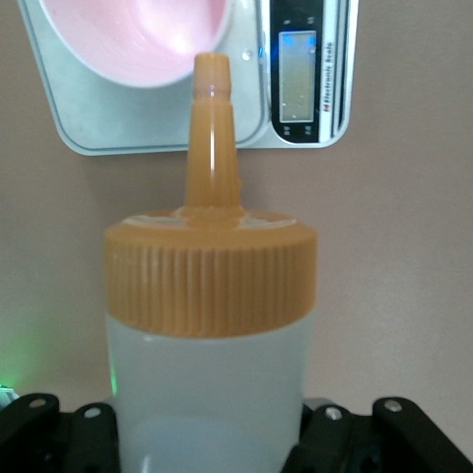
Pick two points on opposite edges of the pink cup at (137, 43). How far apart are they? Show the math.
True size ≈ 8.7 cm
Edge pixels: (65, 43), (217, 43)
Size in the image = 217 - 65 = 152 px
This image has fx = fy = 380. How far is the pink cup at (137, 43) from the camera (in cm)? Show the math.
Depth = focal length × true size / size in the image = 380 × 8.7 / 152 = 21.7 cm
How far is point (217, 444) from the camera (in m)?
0.110
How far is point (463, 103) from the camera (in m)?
0.259
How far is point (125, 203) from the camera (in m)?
0.322
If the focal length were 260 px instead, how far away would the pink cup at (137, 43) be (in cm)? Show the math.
Depth = focal length × true size / size in the image = 260 × 8.7 / 152 = 14.9 cm
